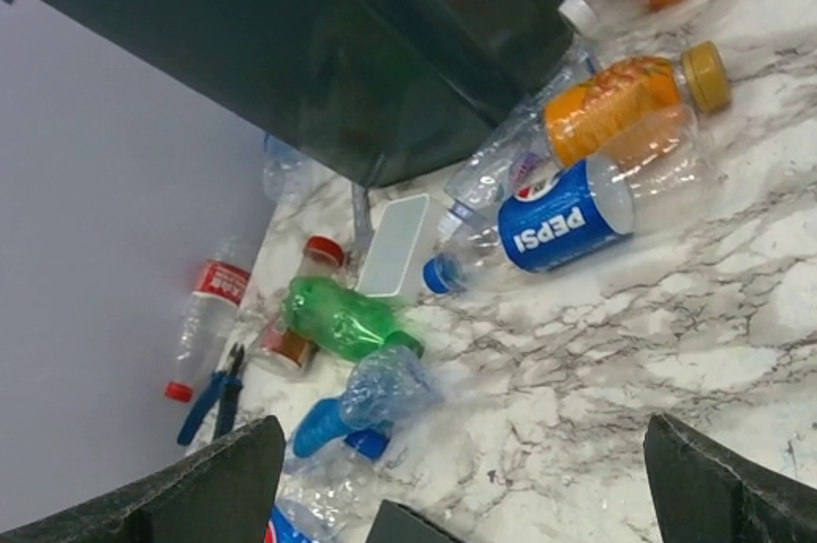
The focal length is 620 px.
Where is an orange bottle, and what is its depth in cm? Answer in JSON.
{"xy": [636, 86], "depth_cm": 38.7}
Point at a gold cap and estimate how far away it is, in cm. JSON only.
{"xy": [704, 65], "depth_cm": 37.6}
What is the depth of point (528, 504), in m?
0.396
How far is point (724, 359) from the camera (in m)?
0.344
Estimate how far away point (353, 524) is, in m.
0.502
